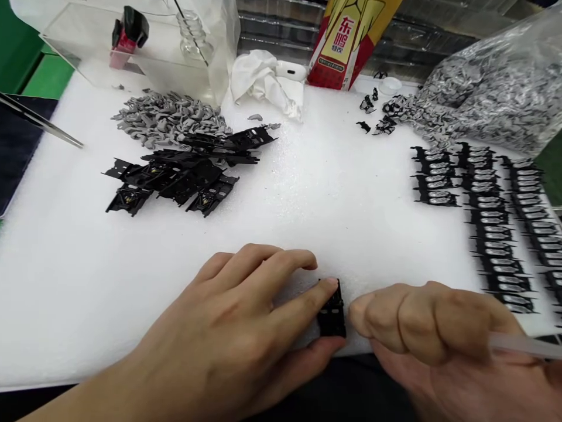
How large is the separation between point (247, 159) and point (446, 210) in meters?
0.234

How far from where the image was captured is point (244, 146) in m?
0.179

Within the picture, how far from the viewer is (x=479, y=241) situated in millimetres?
193

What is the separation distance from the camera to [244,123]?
0.213 meters

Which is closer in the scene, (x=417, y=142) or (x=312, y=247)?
(x=312, y=247)

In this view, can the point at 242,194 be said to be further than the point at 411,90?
No

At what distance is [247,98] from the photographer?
0.218m

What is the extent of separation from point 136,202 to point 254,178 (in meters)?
0.106

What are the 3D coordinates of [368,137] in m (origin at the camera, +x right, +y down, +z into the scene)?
(0.108, -0.120, 0.226)

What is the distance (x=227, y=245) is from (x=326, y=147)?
0.588ft

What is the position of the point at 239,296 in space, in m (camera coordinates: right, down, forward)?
(-0.025, 0.068, 0.112)

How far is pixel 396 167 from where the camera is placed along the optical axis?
0.716ft

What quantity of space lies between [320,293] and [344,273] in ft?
0.150

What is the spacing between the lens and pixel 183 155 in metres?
0.160

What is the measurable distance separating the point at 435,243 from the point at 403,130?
0.192 m

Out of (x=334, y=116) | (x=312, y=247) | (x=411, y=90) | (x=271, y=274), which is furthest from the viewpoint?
(x=411, y=90)

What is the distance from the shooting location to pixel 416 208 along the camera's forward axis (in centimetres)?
20.3

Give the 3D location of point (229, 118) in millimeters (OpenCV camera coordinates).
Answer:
(-57, -135, 211)

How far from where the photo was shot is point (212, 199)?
0.168 meters

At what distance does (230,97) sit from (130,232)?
0.215 metres

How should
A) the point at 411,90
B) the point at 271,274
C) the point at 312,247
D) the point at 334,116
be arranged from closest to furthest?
the point at 271,274 → the point at 312,247 → the point at 334,116 → the point at 411,90

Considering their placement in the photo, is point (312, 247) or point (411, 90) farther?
point (411, 90)

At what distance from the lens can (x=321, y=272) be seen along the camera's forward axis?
172 mm
